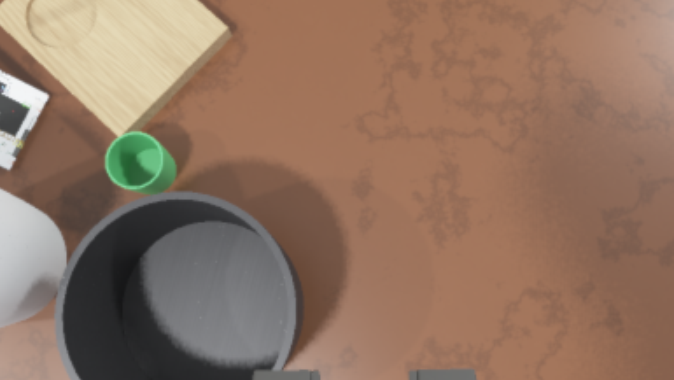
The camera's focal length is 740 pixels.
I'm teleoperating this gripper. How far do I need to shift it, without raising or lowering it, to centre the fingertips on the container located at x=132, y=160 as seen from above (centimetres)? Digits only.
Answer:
17.3
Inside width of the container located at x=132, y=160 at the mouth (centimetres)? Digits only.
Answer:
3.3
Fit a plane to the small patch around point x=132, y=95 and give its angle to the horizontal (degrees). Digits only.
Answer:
0
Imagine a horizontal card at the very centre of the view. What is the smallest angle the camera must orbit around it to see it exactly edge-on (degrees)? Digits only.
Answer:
82
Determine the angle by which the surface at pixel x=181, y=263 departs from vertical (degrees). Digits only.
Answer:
90
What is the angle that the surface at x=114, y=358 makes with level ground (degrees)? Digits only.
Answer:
88
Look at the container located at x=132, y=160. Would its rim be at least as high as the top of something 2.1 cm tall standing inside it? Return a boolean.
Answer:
true
